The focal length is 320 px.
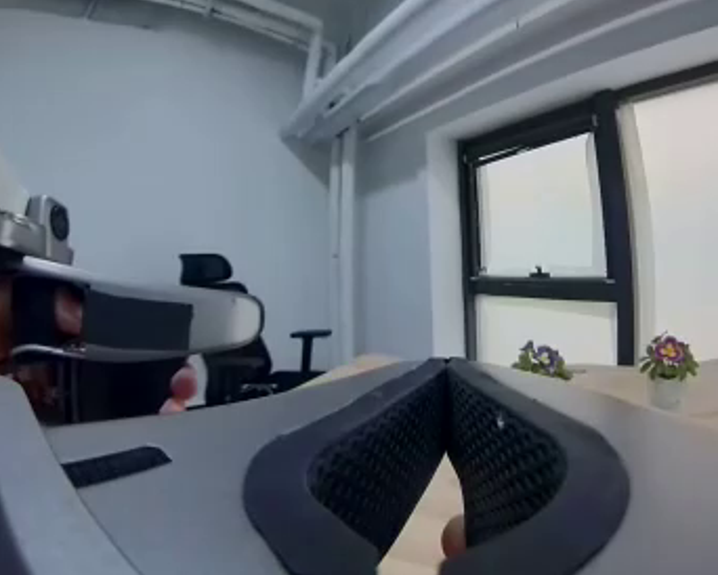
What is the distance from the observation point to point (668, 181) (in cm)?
80.4

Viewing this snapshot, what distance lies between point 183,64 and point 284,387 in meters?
2.13

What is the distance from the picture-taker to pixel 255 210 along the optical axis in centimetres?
215.7

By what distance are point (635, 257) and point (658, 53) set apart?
804 mm

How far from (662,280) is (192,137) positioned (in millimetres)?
2695

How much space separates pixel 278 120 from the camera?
215.4 centimetres

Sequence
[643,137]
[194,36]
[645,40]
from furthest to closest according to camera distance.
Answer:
[194,36] → [643,137] → [645,40]

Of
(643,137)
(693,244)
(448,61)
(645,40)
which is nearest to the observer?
(645,40)

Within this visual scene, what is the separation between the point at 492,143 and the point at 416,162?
44.7 centimetres

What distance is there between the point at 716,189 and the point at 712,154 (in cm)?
14.2

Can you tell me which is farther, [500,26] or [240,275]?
[240,275]

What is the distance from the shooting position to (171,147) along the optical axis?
1854 millimetres

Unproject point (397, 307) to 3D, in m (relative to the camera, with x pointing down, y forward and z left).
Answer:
(0.124, 1.942, -0.229)

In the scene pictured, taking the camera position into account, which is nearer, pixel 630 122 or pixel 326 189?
pixel 630 122

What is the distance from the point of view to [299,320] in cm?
235.3

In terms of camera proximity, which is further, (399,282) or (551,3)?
(399,282)

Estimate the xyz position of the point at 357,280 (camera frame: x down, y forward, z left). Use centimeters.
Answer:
(-5.0, 228.5, 0.9)

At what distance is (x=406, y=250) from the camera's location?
1.82m

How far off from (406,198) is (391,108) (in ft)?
2.00

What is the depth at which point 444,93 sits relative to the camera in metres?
1.42

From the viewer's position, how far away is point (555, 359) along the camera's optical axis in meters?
0.58

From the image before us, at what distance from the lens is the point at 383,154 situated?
77.69 inches

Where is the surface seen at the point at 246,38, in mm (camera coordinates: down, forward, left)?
(-1771, 1938, 962)
